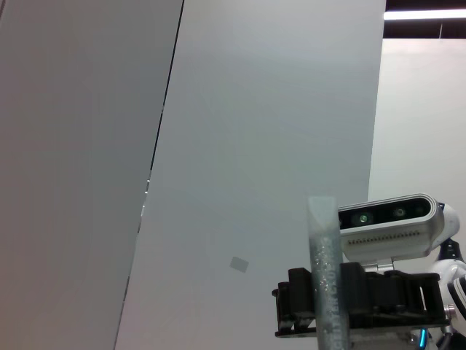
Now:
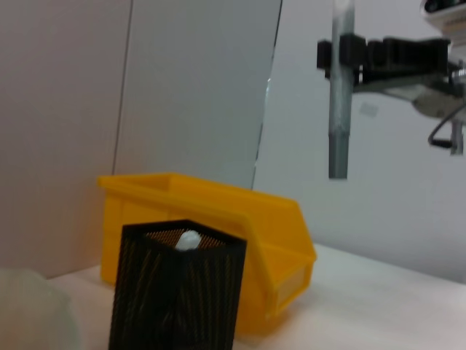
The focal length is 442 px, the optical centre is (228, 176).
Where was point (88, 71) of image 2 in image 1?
out of view
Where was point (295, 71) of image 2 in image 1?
[165, 224]
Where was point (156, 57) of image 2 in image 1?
out of view
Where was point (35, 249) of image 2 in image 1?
out of view
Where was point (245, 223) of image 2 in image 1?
out of view
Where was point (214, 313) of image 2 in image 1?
out of view
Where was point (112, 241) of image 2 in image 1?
out of view
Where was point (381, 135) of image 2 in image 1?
[253, 294]
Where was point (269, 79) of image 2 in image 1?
[137, 231]
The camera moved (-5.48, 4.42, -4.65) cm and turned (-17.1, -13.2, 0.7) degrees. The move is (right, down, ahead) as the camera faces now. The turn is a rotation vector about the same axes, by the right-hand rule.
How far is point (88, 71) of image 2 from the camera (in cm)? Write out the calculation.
Match in image 1: out of view, so can't triangulate
Estimated depth ~ 48.4 cm
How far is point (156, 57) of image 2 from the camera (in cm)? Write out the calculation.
Match in image 1: out of view, so can't triangulate
Estimated depth ~ 57.3 cm
